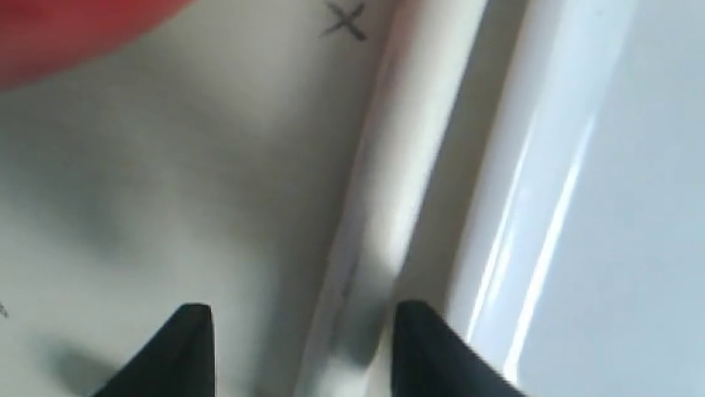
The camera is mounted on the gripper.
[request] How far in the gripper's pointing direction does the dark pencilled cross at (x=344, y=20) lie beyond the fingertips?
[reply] about 23 millimeters
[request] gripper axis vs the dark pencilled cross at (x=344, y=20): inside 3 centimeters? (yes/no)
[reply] no
